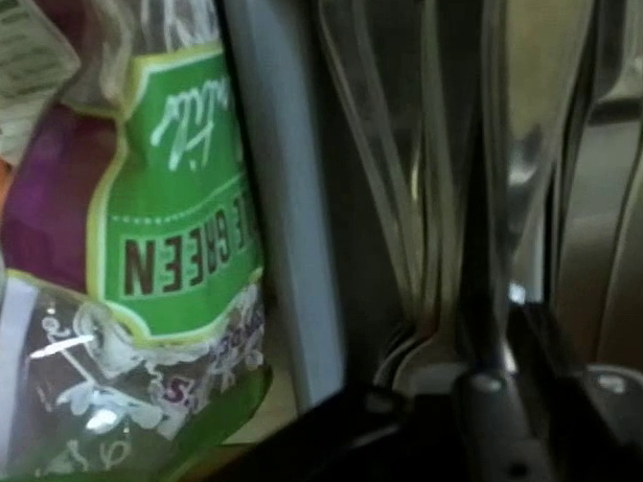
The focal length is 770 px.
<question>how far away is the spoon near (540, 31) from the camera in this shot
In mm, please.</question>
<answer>The depth of the spoon near (540, 31) is 146 millimeters.</answer>
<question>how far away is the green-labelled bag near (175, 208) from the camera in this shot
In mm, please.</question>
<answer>The depth of the green-labelled bag near (175, 208) is 157 millimeters.</answer>
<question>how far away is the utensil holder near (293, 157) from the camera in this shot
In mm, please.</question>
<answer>The depth of the utensil holder near (293, 157) is 204 millimeters.</answer>
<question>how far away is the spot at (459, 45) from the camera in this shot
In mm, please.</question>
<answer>The depth of the spot at (459, 45) is 197 millimeters.</answer>
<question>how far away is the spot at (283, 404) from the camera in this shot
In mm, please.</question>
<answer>The depth of the spot at (283, 404) is 278 millimeters.</answer>
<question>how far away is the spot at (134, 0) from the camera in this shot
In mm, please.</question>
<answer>The depth of the spot at (134, 0) is 144 millimeters.</answer>
